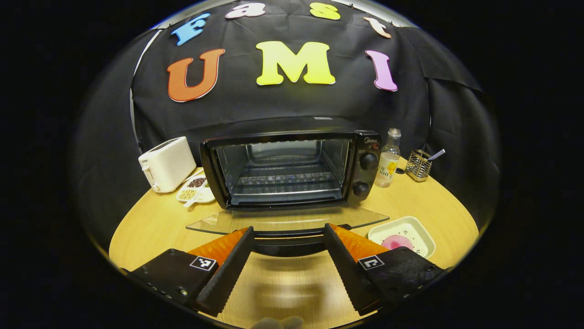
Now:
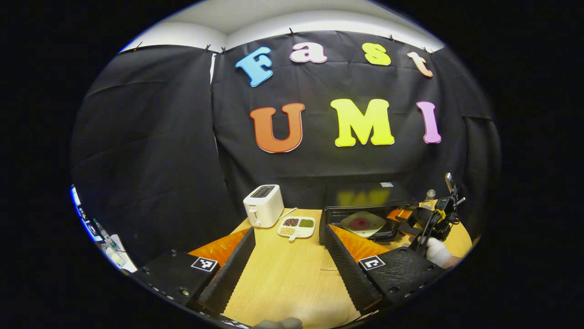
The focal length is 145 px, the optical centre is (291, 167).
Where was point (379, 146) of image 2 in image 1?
[316, 86]
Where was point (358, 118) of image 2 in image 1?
[289, 57]
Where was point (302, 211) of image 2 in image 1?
hidden
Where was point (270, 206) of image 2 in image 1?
[166, 160]
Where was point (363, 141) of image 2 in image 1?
[293, 79]
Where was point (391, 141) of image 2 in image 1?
[331, 81]
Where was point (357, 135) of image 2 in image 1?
[285, 73]
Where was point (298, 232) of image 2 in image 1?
[201, 195]
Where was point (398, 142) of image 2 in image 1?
[340, 82]
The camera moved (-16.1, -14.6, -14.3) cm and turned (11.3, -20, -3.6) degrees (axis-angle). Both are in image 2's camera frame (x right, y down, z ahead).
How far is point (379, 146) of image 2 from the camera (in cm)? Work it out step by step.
Same point in image 1: (316, 86)
Lens distortion: too large to triangulate
Estimated depth ≈ 65.5 cm
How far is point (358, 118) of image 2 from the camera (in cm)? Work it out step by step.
Same point in image 1: (289, 57)
Lens distortion: too large to triangulate
Estimated depth ≈ 65.9 cm
